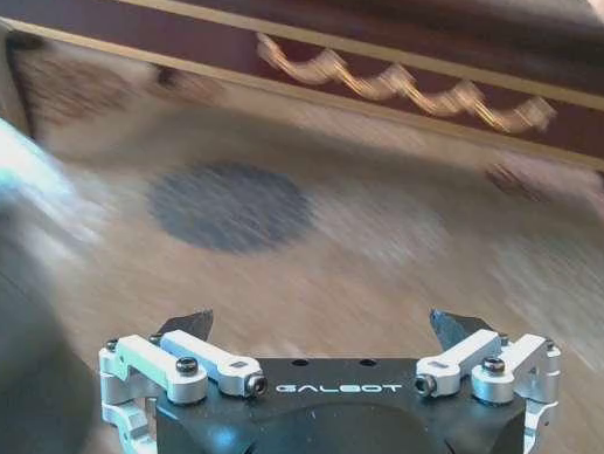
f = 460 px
Check whether point (431, 59) lies at a greater depth than point (44, 68).
A: Yes
B: No
=> B
What's the length of the vector from point (539, 66) to point (275, 73)?
A: 41.0 cm
B: 88.5 cm
C: 413.5 cm
D: 191.3 cm
=> A
Which of point (539, 66) or point (275, 73) is the shorter distance from the camera?
A: point (275, 73)
B: point (539, 66)
=> B
Using depth, how far is point (431, 59) from point (467, 33)?
A: 6.2 cm
B: 4.0 cm
=> A
